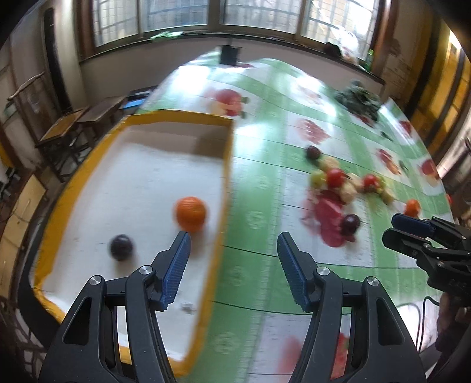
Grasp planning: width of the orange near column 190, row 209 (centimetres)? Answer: about 3.0 centimetres
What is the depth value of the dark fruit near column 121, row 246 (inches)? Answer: about 5.7 inches
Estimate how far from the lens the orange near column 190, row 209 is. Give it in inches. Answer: about 6.5 inches
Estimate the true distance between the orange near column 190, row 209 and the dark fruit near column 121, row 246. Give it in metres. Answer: about 0.079 metres
